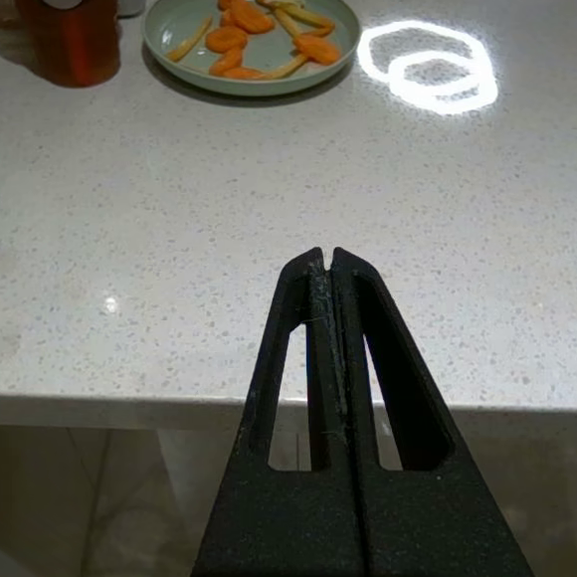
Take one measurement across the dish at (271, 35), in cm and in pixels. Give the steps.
True size ~ 19.9 cm
Edges: (143, 35), (358, 35)
Apparent size = 358 - 143 = 215 px
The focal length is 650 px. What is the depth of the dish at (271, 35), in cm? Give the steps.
Depth = focal length * true size / apparent size = 650 * 19.9 / 215 = 60.2 cm
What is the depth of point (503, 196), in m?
0.49
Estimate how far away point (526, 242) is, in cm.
45.8
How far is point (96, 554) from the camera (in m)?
1.15
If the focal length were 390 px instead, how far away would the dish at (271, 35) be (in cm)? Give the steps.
Depth = focal length * true size / apparent size = 390 * 19.9 / 215 = 36.1 cm
